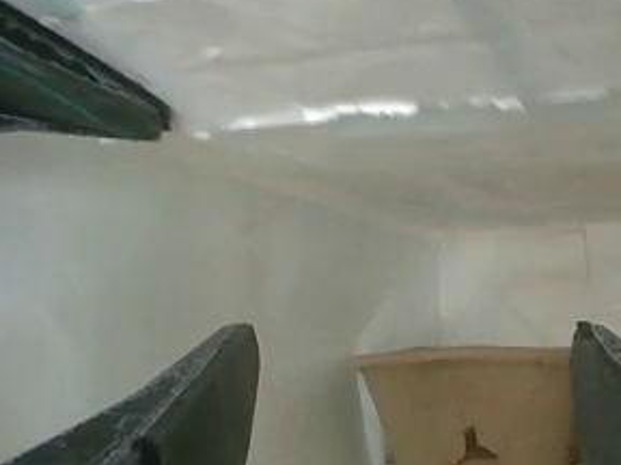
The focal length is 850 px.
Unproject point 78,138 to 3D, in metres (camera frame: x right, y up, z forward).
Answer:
(-0.058, 0.024, 0.225)

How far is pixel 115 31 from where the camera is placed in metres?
0.164

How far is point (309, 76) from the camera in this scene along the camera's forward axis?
17.5 centimetres

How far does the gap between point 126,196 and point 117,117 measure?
2.24 inches

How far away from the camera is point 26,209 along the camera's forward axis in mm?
221

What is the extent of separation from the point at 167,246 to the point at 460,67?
0.111 meters

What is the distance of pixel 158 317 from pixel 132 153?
4.7 cm

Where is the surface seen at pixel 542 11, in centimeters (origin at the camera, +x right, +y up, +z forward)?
(4.0, 3.9, 14.3)

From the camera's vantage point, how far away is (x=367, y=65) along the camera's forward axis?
16.9 centimetres

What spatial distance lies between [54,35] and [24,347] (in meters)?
0.090

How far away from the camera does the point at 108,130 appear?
0.183m

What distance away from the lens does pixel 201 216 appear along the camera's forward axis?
25.3 cm

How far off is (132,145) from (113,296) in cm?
4.1

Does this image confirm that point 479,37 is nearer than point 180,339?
Yes

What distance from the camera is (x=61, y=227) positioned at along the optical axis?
22.5cm

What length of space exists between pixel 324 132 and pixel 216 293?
0.271 ft

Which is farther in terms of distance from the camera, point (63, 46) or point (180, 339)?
point (180, 339)

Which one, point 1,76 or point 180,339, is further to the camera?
point 180,339

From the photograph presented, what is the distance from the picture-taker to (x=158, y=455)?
0.094 meters

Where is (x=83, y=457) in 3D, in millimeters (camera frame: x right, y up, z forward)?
(-24, -24, 93)

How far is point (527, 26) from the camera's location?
0.149 m
